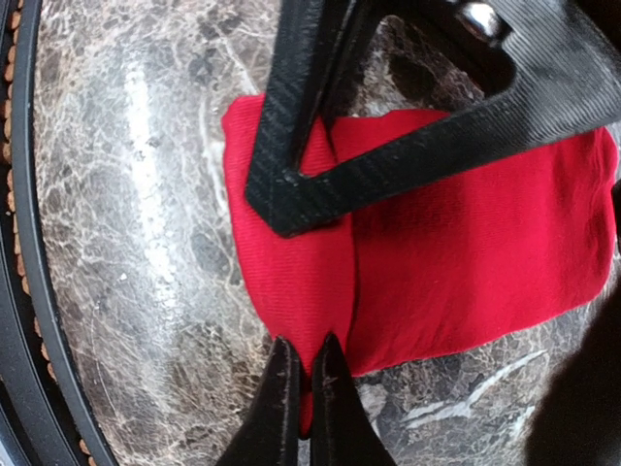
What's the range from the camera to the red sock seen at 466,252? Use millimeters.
100 millimeters
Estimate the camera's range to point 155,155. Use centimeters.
9.0 centimeters
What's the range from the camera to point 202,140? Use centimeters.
9.1 centimeters
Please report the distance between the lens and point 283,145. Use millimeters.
69 millimeters
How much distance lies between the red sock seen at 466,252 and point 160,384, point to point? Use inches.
4.2 inches
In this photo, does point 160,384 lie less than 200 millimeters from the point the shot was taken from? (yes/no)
yes
